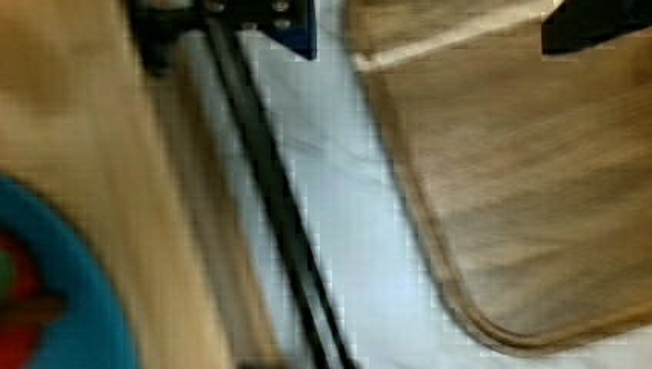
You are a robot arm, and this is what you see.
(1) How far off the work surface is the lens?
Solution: It's 34.7 cm up.
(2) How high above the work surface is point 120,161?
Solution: Its height is 12.9 cm.
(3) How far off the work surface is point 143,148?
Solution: It's 12.9 cm up.
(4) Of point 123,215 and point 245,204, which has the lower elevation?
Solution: It's point 245,204.
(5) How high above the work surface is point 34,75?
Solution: Its height is 12.8 cm.
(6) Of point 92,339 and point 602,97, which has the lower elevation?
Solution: Point 602,97 is lower.
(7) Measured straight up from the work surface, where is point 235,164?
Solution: Its height is 0.0 cm.
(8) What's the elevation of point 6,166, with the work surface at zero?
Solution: Its height is 12.9 cm.
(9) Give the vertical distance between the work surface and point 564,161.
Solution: It's 1.5 cm up.
